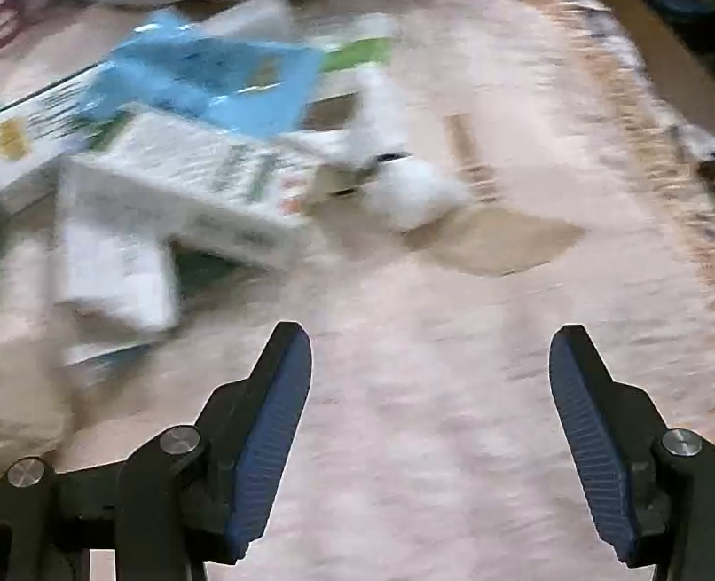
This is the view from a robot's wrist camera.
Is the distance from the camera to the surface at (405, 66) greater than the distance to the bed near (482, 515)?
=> Yes.
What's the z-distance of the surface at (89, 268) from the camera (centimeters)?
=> 20.3 centimetres.
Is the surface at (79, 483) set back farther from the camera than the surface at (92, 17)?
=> No.
